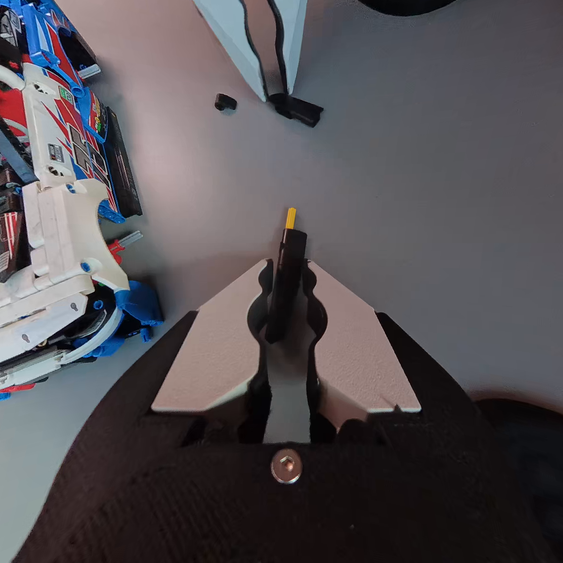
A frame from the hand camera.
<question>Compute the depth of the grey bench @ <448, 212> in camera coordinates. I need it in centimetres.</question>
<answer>roughly 16 cm</answer>
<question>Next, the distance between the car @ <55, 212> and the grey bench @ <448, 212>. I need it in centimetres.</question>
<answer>roughly 22 cm</answer>
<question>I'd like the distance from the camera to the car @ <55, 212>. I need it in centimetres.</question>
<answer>roughly 14 cm</answer>
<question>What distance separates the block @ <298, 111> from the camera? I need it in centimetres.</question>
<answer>roughly 18 cm</answer>
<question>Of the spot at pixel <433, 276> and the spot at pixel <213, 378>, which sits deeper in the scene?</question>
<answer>the spot at pixel <433, 276></answer>
